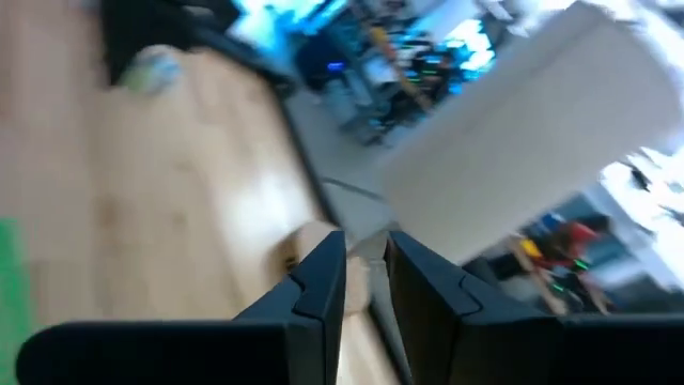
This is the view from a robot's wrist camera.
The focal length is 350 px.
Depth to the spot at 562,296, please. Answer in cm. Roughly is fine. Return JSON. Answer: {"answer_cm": 260}
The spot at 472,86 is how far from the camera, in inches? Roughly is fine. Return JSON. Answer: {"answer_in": 13}
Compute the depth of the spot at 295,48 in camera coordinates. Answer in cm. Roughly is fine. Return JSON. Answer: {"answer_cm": 377}
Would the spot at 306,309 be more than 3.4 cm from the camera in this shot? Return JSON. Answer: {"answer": true}
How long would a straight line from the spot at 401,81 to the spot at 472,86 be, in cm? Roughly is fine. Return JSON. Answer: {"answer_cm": 342}
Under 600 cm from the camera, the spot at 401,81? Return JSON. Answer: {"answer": true}
